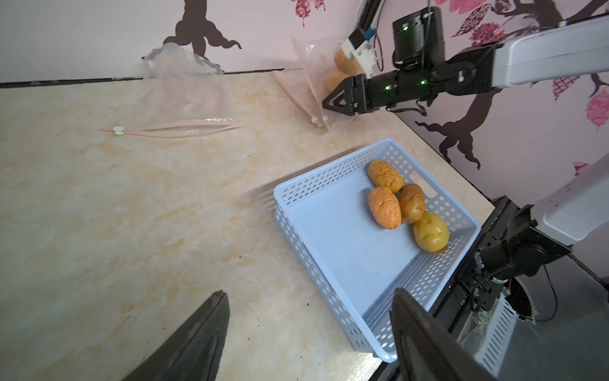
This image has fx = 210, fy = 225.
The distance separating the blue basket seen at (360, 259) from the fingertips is 0.32 m.
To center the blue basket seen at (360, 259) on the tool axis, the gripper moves 0.10 m right and 0.21 m down.
